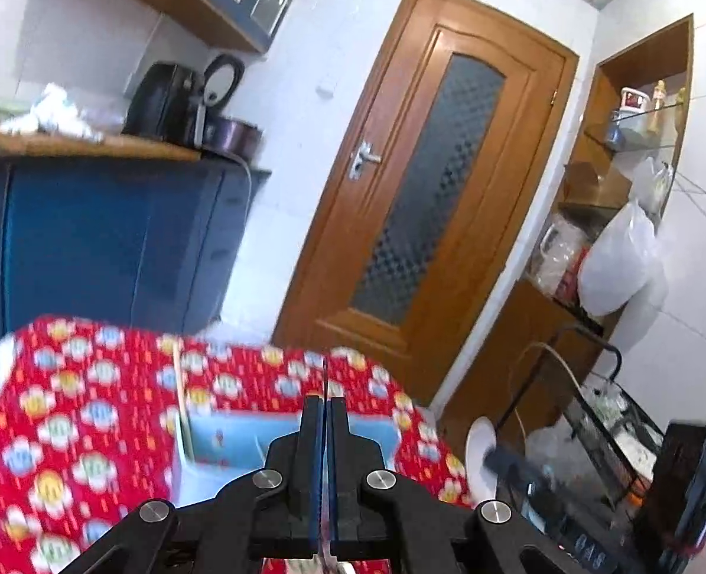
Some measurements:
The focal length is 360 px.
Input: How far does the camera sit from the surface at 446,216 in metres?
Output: 1.53 meters
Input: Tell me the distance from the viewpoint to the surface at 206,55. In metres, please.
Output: 1.37 meters
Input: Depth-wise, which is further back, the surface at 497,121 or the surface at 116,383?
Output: the surface at 497,121
